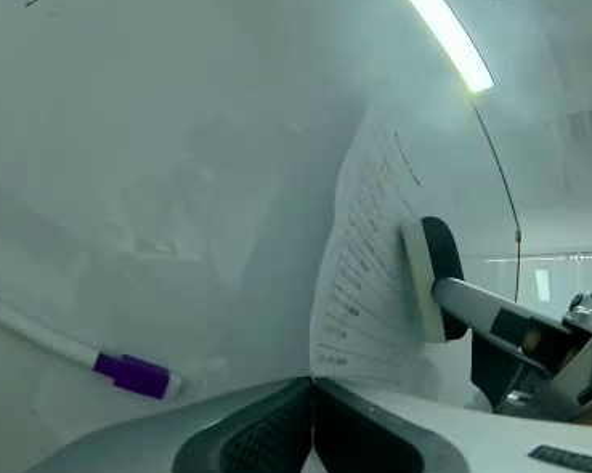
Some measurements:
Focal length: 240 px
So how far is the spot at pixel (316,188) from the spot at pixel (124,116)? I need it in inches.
I get 5.0 in.
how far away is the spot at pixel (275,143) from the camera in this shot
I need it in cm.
I'd estimate 15.9 cm.
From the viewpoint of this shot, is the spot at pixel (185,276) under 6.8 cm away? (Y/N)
N.
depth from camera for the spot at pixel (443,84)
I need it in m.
0.380 m.
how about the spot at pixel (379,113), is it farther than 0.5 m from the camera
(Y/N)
N.
